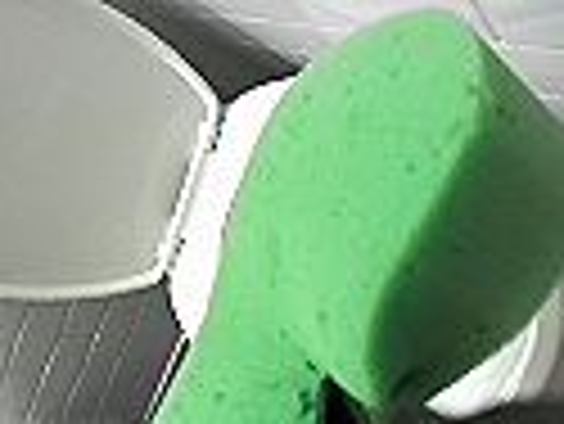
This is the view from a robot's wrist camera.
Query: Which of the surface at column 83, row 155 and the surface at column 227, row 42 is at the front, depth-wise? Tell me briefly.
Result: the surface at column 83, row 155
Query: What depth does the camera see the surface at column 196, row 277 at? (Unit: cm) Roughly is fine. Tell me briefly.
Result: Close to 52 centimeters.
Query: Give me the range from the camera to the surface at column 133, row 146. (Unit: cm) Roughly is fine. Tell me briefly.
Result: Maybe 54 centimeters.
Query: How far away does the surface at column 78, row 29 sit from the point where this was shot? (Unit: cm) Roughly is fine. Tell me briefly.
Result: The surface at column 78, row 29 sits about 47 centimeters away.
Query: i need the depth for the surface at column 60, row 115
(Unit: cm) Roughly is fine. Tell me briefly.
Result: 49 centimeters.
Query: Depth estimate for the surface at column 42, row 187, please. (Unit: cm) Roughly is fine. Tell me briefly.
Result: Its depth is about 50 centimeters.
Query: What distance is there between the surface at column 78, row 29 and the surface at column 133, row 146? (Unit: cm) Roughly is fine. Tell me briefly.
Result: Estimated: 15 centimeters.
